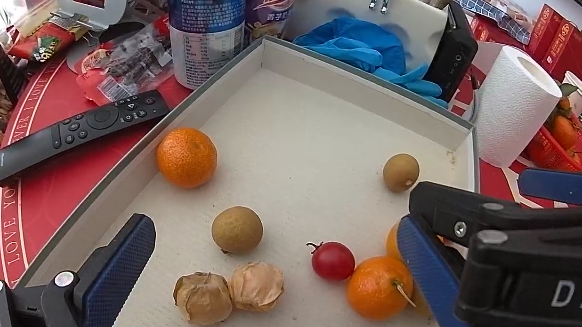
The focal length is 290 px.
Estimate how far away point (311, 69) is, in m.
0.25
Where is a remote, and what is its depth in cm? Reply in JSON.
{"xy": [85, 133], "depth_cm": 17.9}
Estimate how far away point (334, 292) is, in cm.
14.2
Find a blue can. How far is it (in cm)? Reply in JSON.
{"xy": [207, 20], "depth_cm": 19.6}
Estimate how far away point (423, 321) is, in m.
0.13
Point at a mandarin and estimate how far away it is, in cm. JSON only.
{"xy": [186, 156], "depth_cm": 15.7}
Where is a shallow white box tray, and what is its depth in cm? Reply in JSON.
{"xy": [330, 119], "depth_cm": 23.5}
